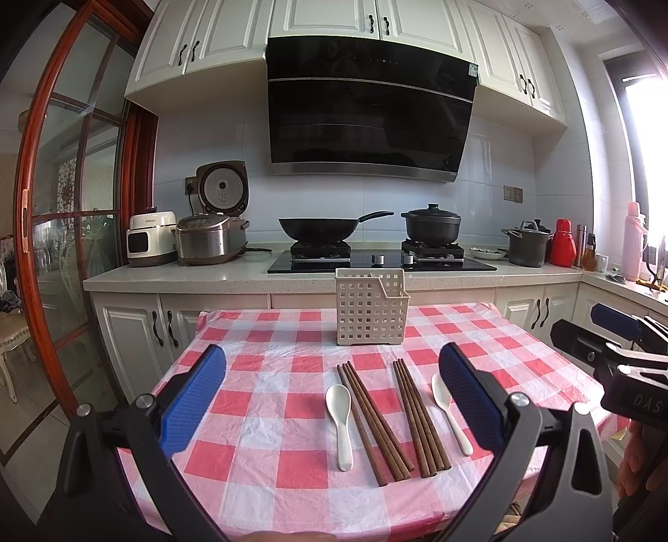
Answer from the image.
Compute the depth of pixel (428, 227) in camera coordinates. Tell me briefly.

Estimated at 35.7 inches.

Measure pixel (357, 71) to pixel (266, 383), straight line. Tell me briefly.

42.7 inches or so.

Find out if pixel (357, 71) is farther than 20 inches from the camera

yes

